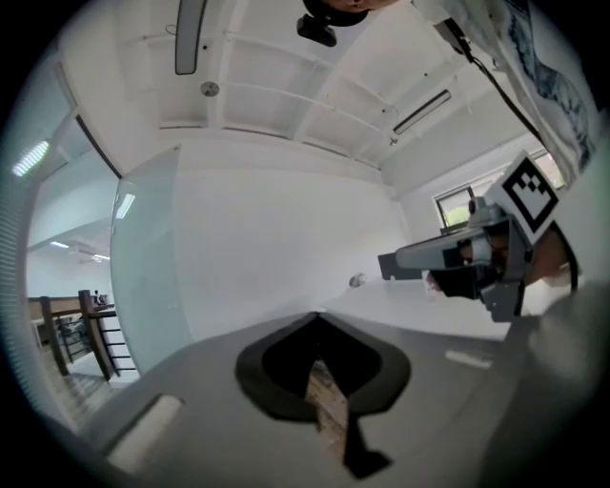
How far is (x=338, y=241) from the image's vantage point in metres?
1.981

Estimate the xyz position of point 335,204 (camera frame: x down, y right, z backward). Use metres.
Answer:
(-0.554, 0.395, -2.120)

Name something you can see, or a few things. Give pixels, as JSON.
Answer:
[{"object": "glass door", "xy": [147, 267]}]

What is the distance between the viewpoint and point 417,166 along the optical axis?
8.216 feet

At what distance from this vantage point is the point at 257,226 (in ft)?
4.950

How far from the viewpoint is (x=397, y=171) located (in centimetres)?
295.7

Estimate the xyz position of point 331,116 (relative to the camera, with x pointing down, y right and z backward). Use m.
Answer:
(-2.095, 0.357, -1.957)

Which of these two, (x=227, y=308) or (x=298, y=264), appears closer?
(x=227, y=308)

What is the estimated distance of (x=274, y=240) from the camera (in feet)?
5.127

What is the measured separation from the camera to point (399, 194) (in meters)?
3.000

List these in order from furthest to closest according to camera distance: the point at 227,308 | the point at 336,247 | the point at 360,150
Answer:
the point at 360,150 > the point at 336,247 > the point at 227,308

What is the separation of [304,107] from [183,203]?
206.0 cm

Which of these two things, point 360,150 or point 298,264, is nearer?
point 298,264

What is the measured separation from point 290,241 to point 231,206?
2.518ft

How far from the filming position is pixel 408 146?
8.320 ft

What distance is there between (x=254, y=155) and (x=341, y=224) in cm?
165.0

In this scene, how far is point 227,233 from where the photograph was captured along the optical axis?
1342mm

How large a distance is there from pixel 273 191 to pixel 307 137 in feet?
4.960
